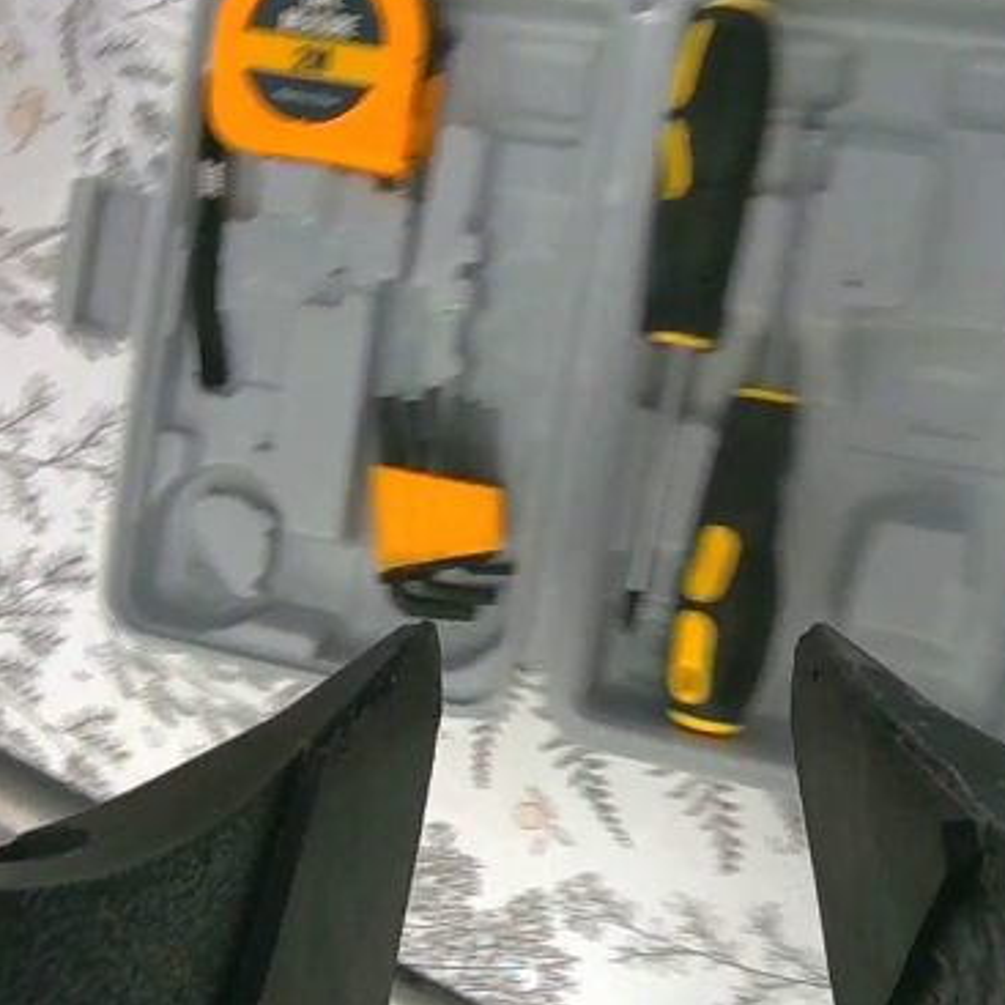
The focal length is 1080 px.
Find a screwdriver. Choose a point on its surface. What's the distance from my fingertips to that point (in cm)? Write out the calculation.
Where the fingertips would meet: pixel (612, 653), depth ≈ 14.9 cm
Screwdriver: pixel (721, 94), depth ≈ 25.4 cm
Ahead = object depth - fingertip depth = 25.4 - 14.9 = 10.5 cm
Right of the fingertips ≈ 2.5 cm
Down from the fingertips ≈ -12.0 cm
Straight-line distance = √(ahead² + right² + down²) = √(10.5² + 2.5² + (-12.0)²) = 16.1 cm
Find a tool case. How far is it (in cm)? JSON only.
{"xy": [981, 108], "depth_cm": 26.2}
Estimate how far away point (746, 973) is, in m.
0.286
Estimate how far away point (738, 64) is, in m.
0.253
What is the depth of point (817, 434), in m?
0.269
